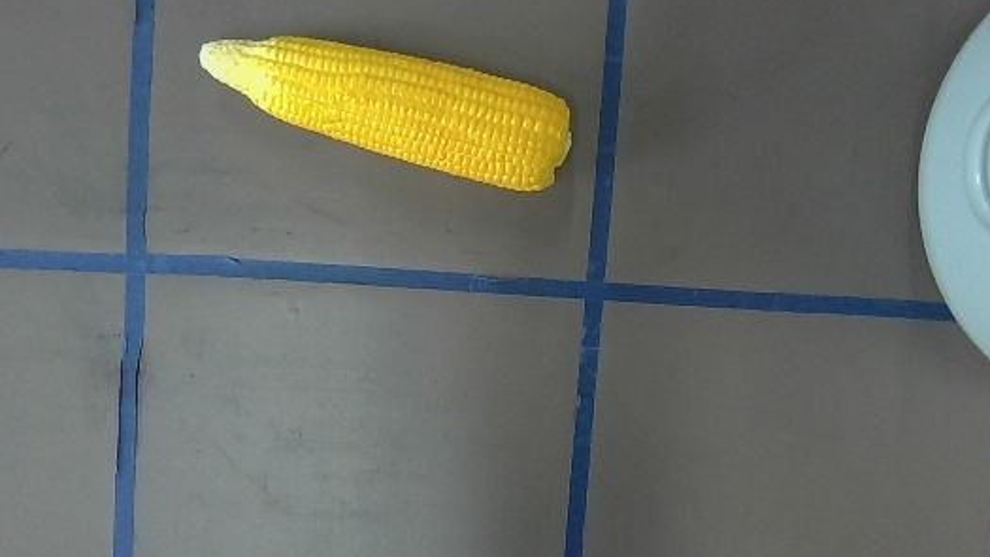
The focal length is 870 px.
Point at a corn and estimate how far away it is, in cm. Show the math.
Location: (461, 121)
Endpoints: (200, 53), (567, 149)
Size in the image = sqrt((567 - 200)**2 + (149 - 53)**2) = 379 px
Physical size ~ 18.2 cm
Distance = focal length * physical size / size in the image = 870 * 18.2 / 379 = 41.8 cm
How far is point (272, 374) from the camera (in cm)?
45.8
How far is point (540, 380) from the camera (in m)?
0.465
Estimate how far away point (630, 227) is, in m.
0.460
